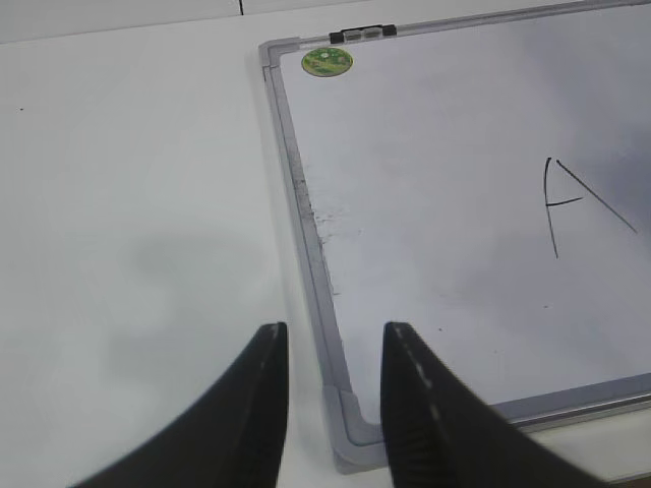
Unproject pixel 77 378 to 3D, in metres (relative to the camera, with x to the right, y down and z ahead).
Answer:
(-0.159, 0.097, 0.324)

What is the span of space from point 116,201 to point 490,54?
1.306 feet

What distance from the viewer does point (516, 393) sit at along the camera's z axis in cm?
30.1

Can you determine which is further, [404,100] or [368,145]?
[404,100]

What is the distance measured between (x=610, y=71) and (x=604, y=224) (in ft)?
0.687

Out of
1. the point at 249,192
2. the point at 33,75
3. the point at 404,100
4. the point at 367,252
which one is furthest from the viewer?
the point at 33,75

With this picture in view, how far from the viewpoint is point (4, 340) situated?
34.3cm

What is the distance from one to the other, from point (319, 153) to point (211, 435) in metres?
0.382

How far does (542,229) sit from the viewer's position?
37.8 centimetres

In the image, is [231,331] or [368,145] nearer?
[231,331]

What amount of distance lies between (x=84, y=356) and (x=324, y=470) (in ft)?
0.571

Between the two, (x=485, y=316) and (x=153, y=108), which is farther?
(x=153, y=108)

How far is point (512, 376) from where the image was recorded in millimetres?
307

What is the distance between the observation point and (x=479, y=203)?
396mm

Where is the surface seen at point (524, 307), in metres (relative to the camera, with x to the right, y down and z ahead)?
(0.133, 0.054, 0.337)

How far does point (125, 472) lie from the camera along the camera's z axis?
0.206 feet

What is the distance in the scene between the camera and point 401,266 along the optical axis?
361 millimetres

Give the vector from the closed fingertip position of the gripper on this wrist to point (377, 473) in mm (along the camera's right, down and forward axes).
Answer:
(27, 103, 163)

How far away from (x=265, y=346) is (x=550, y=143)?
40.7cm

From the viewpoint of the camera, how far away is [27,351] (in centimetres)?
33.7

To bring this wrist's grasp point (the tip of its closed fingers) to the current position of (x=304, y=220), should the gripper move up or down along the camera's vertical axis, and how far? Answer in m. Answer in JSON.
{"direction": "up", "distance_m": 0.041}

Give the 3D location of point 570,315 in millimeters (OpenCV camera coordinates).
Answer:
(161, 58, 332)

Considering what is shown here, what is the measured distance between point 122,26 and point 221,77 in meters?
0.173

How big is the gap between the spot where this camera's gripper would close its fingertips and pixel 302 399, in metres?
0.202

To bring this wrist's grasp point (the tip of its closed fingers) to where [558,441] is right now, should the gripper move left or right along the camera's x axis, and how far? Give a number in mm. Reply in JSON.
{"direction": "right", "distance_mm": 131}

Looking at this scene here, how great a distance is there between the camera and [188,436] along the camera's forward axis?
7.2 centimetres

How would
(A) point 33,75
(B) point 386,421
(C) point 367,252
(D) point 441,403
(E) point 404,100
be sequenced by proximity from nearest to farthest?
(D) point 441,403 < (B) point 386,421 < (C) point 367,252 < (E) point 404,100 < (A) point 33,75
